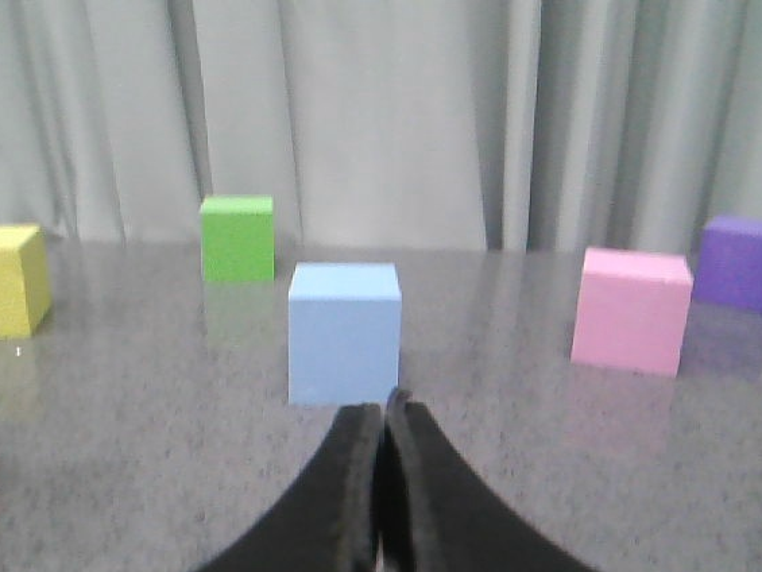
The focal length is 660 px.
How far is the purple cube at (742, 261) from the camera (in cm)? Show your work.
Physical size ≈ 7.2 cm
Opposite edges: (735, 305), (750, 220)
Apparent size = √((750 − 735)² + (305 − 220)²) = 86 px
Distance from the camera = focal length × physical size / apparent size = 660 × 7.2 / 86 = 55.3 cm
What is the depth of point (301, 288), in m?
0.36
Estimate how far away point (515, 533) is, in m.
0.07
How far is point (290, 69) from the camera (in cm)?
66.1
